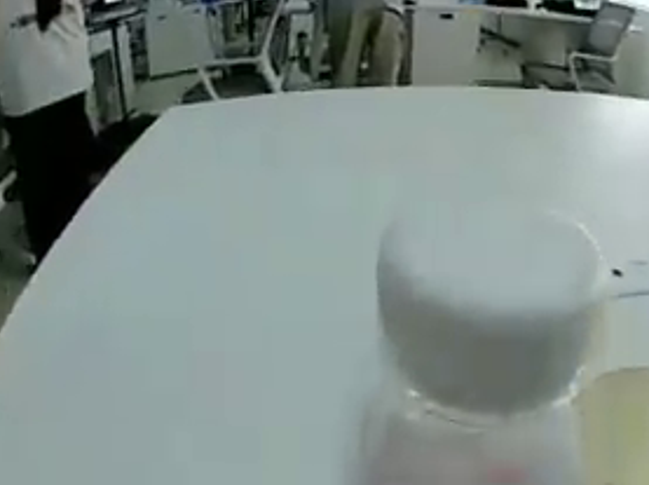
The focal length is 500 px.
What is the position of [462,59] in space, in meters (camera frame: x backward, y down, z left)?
(-2.894, -1.173, -0.802)

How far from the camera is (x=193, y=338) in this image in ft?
1.04

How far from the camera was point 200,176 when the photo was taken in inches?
21.66

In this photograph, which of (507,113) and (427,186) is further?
(507,113)

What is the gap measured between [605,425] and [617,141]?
576 mm

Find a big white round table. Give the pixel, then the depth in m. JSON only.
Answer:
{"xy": [169, 291], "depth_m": 0.366}

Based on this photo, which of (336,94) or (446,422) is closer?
(446,422)

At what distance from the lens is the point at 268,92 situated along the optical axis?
2.29m

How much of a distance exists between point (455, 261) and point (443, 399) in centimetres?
1.9

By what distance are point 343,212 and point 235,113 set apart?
395 mm

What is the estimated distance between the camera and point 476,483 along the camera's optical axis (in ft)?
0.22

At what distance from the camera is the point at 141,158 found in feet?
2.10

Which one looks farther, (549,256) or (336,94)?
(336,94)

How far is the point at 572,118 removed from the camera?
670mm

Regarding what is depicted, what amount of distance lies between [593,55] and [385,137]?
2681 millimetres

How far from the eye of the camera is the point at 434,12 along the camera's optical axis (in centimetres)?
269.2

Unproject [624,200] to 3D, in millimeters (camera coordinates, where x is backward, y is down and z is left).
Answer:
(-435, -51, -299)

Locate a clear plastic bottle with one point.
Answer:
(462, 455)

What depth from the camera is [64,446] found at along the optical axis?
25.0cm
